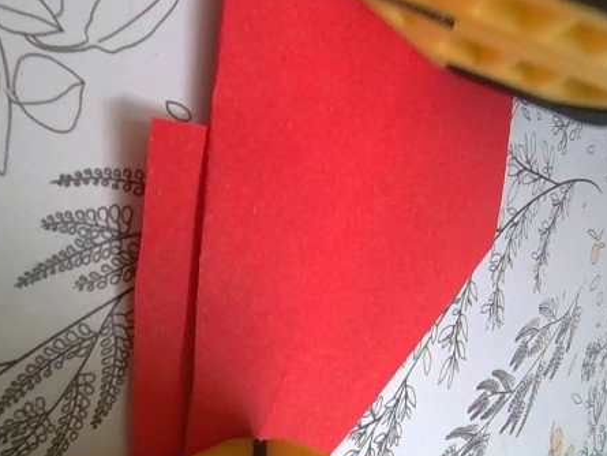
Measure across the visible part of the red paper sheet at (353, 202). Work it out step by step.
True size ~ 8.6 cm
Opposite edges: (335, 444), (368, 10)
Size in the image = sqrt((368 - 335)**2 + (444 - 10)**2) = 435 px
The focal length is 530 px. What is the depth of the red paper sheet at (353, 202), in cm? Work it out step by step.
Distance from the camera = focal length * true size / size in the image = 530 * 8.6 / 435 = 10.5 cm
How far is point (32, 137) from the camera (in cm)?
6.6
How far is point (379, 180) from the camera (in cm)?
10.8
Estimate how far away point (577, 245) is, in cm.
19.3
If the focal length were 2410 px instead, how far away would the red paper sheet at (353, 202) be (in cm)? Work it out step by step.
Distance from the camera = focal length * true size / size in the image = 2410 * 8.6 / 435 = 47.6 cm
